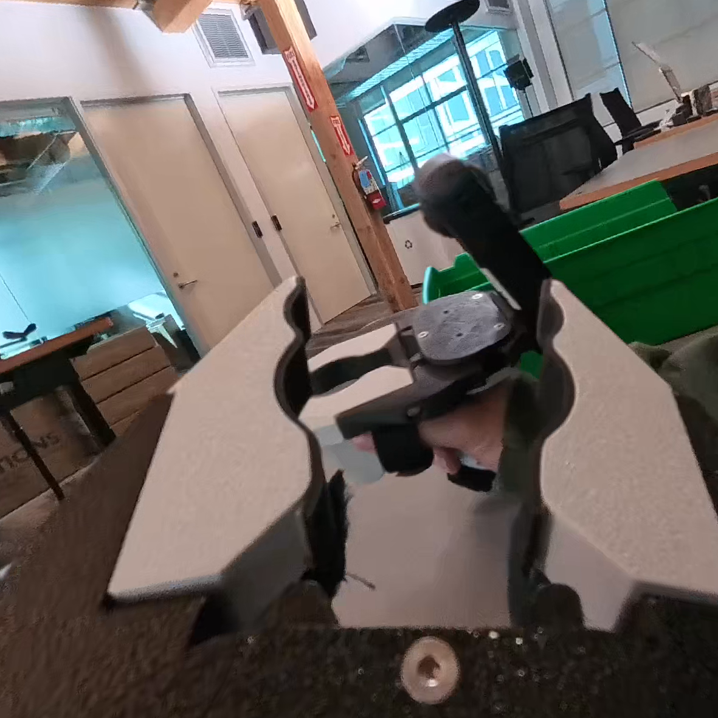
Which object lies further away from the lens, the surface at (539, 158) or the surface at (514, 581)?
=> surface at (539, 158)
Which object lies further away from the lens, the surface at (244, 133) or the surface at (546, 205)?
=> surface at (244, 133)
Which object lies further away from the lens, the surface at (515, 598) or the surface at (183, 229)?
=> surface at (183, 229)
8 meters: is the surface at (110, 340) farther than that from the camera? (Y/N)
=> N
